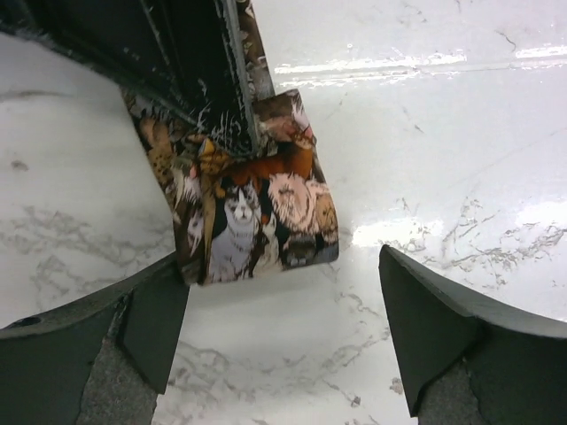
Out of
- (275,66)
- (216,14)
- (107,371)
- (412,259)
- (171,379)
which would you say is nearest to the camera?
(107,371)

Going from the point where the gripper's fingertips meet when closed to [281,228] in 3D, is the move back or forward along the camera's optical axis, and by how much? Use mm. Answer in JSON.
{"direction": "back", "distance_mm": 19}

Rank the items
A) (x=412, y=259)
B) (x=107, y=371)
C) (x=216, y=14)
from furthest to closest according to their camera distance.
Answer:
(x=412, y=259)
(x=216, y=14)
(x=107, y=371)

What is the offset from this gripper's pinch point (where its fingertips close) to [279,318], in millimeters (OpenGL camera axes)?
(-3, -36, -33)

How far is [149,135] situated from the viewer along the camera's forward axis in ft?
0.511

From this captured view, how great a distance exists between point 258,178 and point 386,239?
84mm

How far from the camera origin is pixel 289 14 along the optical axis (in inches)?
6.25

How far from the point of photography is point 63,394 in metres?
0.067

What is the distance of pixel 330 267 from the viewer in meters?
0.181

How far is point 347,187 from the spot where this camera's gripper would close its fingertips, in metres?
0.051

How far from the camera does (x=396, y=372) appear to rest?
19.4cm

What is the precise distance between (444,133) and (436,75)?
0.093 feet

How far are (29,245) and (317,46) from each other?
167 mm

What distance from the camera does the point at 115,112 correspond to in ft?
0.521

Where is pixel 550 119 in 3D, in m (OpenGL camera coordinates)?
(0.135, 0.049, -0.178)

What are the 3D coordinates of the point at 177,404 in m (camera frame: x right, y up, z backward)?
(-0.060, -0.102, -0.186)

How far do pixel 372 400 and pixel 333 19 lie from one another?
20.1cm

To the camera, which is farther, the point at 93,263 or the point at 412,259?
the point at 93,263

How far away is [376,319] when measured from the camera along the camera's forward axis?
0.616ft

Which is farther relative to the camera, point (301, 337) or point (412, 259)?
point (301, 337)

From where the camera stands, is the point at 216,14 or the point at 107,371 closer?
the point at 107,371

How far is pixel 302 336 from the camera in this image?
0.186 metres

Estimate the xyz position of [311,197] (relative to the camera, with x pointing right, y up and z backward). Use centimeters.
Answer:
(0.9, 0.7, -13.4)

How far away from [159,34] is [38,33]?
0.034 m

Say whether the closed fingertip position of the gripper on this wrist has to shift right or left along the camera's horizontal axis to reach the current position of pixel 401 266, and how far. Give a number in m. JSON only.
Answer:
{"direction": "right", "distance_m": 0.042}

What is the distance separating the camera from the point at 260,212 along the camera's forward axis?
0.423 feet
